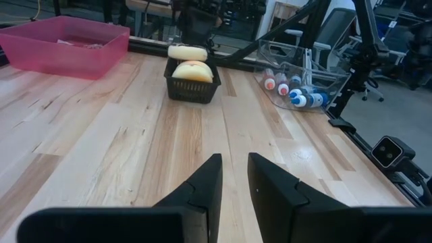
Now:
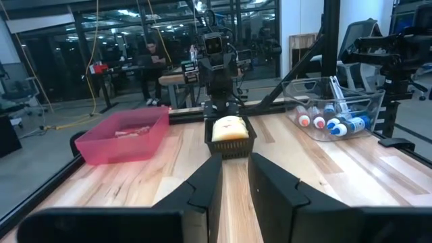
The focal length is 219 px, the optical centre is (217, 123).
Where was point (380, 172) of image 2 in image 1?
[323, 146]
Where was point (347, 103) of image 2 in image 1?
[313, 79]
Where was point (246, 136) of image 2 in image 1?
[210, 80]
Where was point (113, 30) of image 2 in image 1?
out of view
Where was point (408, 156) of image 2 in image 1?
[348, 138]
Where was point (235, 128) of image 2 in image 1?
[200, 69]
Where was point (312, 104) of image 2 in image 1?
[283, 69]
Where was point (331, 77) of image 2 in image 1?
[307, 50]
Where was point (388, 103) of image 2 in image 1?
[345, 90]
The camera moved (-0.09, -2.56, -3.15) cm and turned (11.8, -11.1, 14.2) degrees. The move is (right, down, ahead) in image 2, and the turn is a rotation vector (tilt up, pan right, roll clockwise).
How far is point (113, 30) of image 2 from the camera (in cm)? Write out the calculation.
In image 1: out of view, so can't triangulate
Estimated depth ≈ 424.6 cm
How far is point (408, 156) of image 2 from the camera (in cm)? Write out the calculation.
In image 1: (348, 138)
Lens distortion: small
With the camera's turn undone = (348, 138) rotated by (-11.8, 11.1, -14.2) degrees = (423, 145)
Shift in x = 423 - 408 = 15 px
Pixels from centre = 423 - 217 = 206 px
Depth = (focal length × move right - pixels from centre × move ahead) / shift = (219 × (-0.09) - 206 × (-3.15)) / 15 = (-19.71 - (-648.9)) / 15 = 629.19 / 15 = 41.9 cm
